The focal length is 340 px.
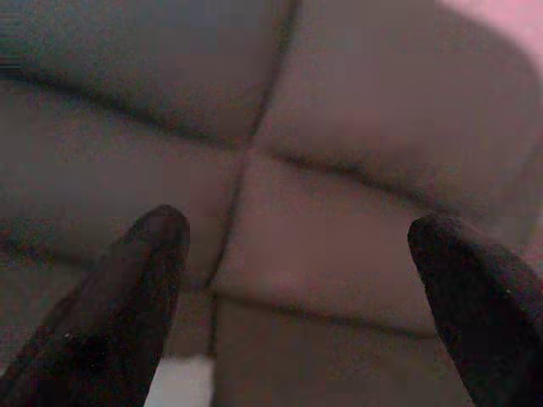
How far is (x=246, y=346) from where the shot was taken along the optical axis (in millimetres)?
446

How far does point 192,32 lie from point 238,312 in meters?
0.395

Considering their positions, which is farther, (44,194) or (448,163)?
(448,163)

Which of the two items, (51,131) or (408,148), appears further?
(408,148)

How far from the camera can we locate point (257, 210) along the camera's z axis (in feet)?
1.791

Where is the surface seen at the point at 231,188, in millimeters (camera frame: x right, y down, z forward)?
(-61, -17, 538)

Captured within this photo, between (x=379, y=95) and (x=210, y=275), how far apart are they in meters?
0.383

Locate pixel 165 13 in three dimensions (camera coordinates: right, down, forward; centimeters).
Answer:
(-13.4, -23.9, 43.6)

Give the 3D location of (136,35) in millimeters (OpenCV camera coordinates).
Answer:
(-175, -215, 443)

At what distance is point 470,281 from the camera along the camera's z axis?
0.234 ft

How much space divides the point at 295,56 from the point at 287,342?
0.408 metres

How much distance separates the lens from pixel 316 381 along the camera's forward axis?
428 millimetres

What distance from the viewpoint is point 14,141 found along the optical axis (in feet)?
1.446

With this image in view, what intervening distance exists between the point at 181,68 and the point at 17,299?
34.7 centimetres

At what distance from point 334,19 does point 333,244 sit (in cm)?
33.7

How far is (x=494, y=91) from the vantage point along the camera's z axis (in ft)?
1.722

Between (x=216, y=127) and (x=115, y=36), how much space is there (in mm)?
177

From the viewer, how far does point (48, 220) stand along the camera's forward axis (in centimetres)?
46.7

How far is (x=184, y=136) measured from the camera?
1.654 ft

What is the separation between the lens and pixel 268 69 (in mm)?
495

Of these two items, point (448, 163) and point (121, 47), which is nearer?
point (121, 47)
